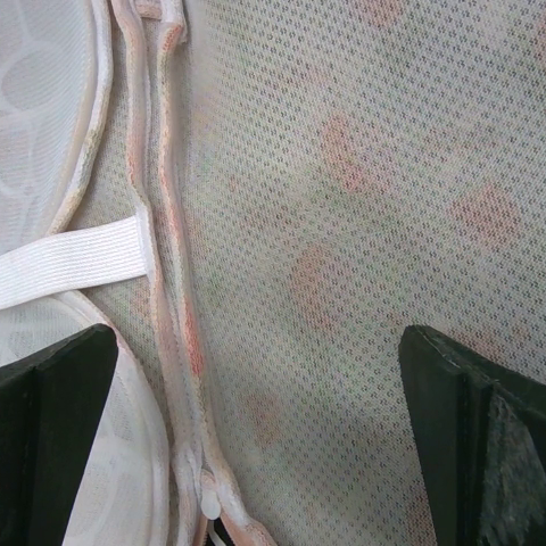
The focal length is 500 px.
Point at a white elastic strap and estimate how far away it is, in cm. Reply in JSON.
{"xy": [93, 256], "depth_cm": 18.3}
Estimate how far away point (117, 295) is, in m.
0.183
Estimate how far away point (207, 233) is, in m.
0.183
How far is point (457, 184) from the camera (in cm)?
14.9
